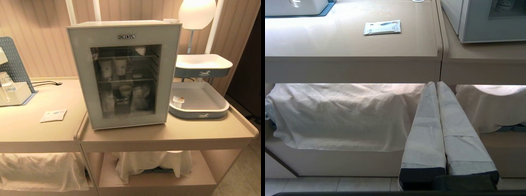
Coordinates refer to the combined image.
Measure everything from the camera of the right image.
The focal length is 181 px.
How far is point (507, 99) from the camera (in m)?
0.767
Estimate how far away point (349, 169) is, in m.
1.036
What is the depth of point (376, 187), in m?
1.097
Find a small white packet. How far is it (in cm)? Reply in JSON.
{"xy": [382, 27], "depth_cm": 61.9}
